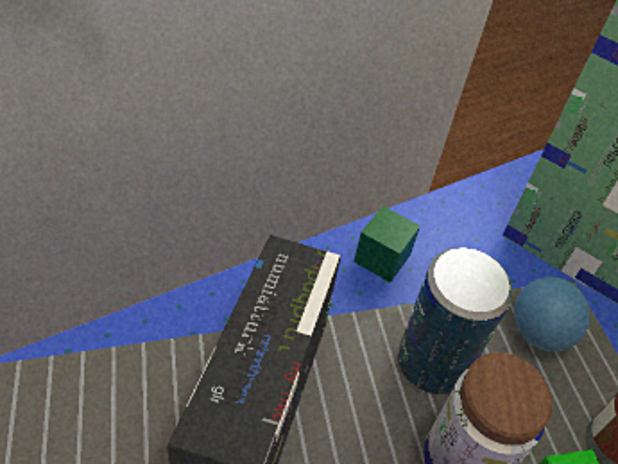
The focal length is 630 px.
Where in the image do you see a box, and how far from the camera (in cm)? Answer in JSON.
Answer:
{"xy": [253, 386], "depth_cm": 41.4}

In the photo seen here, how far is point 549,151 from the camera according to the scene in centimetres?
55.6

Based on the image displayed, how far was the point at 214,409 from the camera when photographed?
40.3 cm

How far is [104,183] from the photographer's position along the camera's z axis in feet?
2.860

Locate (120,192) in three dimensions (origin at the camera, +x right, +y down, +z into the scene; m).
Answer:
(-0.254, -0.057, 0.898)

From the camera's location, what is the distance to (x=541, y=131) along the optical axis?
2018mm

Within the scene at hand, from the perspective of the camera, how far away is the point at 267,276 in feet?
1.541

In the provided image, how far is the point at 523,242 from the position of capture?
0.640 meters

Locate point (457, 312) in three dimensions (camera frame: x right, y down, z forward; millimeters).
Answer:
(106, 57, 442)

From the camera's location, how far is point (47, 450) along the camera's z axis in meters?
0.483

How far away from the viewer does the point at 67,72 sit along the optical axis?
725 millimetres
